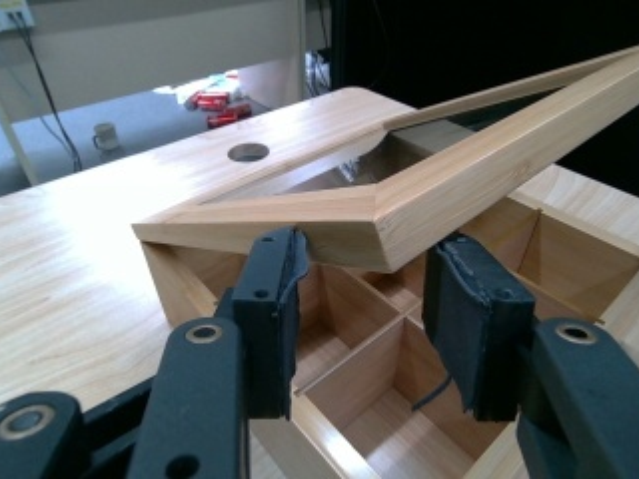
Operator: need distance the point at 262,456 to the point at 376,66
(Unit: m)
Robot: I get 1.60 m.
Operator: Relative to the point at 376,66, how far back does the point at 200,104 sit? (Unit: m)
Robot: Close to 0.70 m.
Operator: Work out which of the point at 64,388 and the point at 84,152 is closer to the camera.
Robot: The point at 64,388, by the look of it.
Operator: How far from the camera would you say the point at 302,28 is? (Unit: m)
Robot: About 1.86 m.
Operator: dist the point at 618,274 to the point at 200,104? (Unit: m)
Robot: They're about 2.34 m apart.
